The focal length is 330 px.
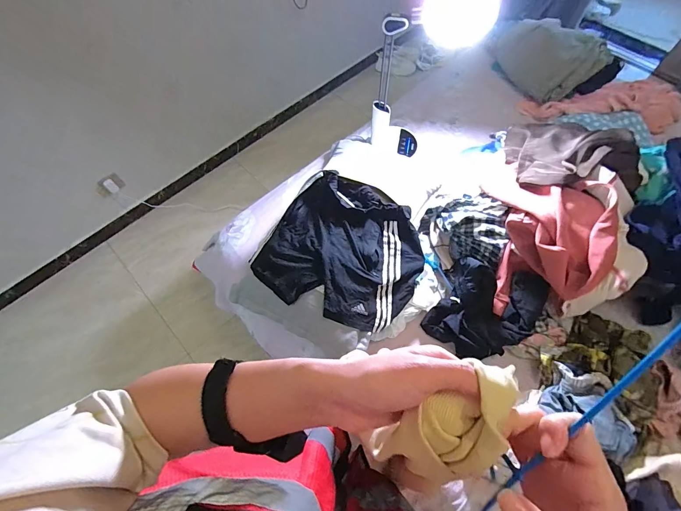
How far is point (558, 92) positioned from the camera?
4.110 ft

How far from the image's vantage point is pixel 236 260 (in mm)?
1091

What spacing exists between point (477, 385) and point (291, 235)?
790 millimetres

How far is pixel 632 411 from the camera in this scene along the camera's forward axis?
0.780 meters

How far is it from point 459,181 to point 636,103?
0.767m

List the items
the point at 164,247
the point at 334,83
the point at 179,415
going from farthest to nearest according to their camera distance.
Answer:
1. the point at 334,83
2. the point at 164,247
3. the point at 179,415

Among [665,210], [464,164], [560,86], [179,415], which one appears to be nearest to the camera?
[179,415]

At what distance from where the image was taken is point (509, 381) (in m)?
0.221

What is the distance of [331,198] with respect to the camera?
0.952 metres

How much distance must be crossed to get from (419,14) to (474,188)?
1.394m

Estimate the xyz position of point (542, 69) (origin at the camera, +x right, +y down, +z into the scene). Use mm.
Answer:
(746, -690, 1232)

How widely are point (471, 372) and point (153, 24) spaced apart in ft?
4.658

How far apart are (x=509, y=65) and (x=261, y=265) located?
124.2cm

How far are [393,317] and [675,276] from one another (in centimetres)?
69.9

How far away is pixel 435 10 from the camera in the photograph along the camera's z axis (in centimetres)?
185.2

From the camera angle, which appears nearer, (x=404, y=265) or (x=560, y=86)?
(x=404, y=265)

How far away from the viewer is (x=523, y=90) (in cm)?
125.6

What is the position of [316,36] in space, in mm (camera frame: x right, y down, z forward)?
(-122, -1096, 1665)

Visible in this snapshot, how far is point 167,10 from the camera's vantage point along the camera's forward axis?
112.5 centimetres

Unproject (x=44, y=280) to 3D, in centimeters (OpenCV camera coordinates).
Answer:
(-132.2, 11.2, 148.6)

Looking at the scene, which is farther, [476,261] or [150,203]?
[150,203]

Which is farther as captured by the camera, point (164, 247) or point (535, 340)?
point (164, 247)

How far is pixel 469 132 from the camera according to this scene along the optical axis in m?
1.243
